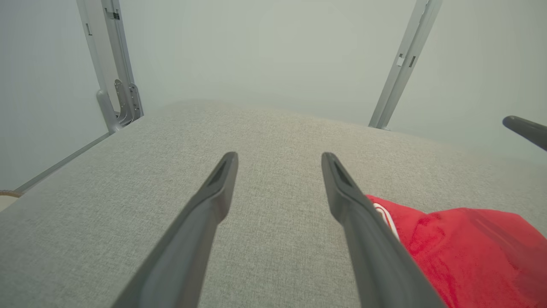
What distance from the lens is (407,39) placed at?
598mm

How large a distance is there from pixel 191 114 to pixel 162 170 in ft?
0.529

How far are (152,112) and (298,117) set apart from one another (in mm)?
286

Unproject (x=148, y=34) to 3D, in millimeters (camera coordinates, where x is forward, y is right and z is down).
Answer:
(658, -406, -371)

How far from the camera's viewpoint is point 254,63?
0.678 meters

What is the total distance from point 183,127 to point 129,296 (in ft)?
1.092

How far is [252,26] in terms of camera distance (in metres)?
0.620

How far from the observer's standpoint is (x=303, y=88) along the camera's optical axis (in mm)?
706

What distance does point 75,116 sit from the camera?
58.3cm

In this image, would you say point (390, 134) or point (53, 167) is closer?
point (390, 134)

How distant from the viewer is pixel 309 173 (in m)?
0.286

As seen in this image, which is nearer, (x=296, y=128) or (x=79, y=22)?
(x=296, y=128)

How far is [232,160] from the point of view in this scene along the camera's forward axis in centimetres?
10.3

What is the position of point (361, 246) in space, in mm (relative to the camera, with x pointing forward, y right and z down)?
(67, 29, 32)

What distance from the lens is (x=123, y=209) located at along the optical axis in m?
0.212

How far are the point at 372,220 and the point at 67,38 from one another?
0.783m

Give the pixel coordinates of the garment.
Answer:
[456, 251]

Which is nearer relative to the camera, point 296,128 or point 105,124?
point 296,128
